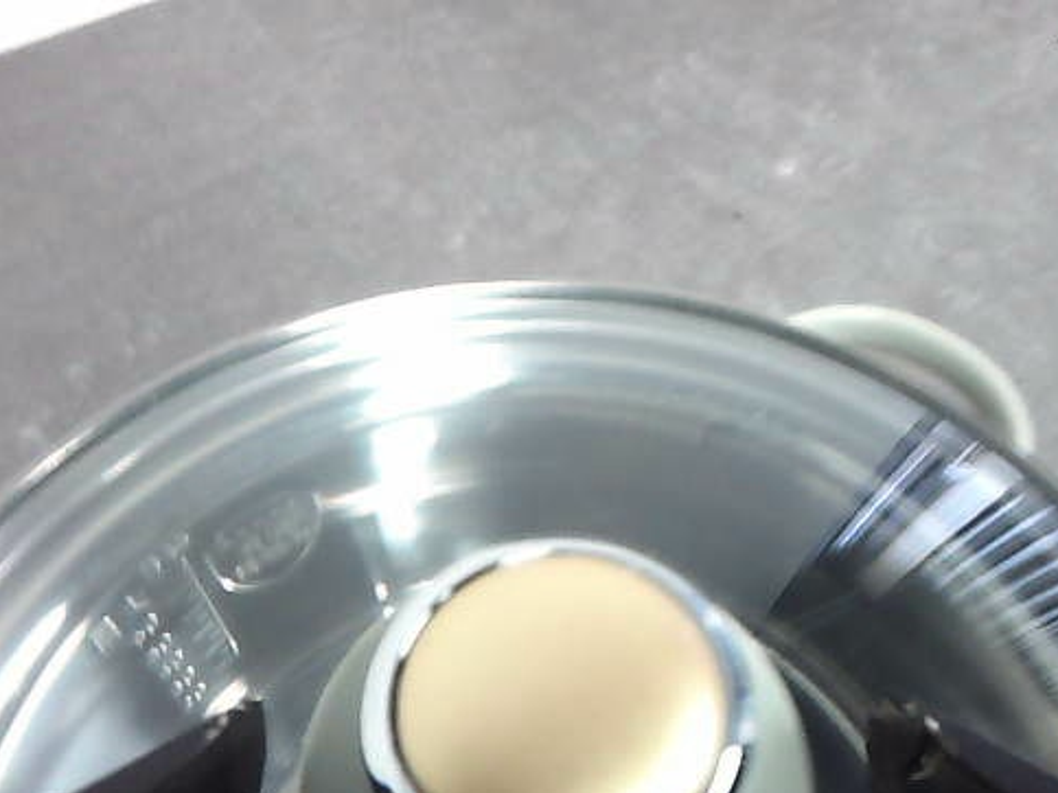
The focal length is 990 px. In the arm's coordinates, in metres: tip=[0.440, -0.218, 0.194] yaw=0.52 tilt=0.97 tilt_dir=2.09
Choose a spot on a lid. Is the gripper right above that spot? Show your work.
Lid: at (198, 557)
Spot straight below the gripper: (572, 728)
Error right in the picture ≈ -0.075 m
Error up in the picture ≈ 0.057 m
Picture right, in the arm's axes = (cos(yaw), sin(yaw)) = (cos(0.52), sin(0.52)) = (0.868, 0.497)
Picture up, in the arm's axes = (-sin(yaw), cos(yaw)) = (-0.497, 0.868)
Move = error right × picture right + error up × picture up = -0.075 × (0.868, 0.497) + 0.057 × (-0.497, 0.868) = (-0.093, 0.012) m
New position = tip + move = (0.440, -0.218) + (-0.093, 0.012) = (0.347, -0.206) m
Length of the move = √((-0.093)² + 0.012²) = 0.094 m
Lined up (within 0.02 m)? 0.094 ≥ 0.02, so no
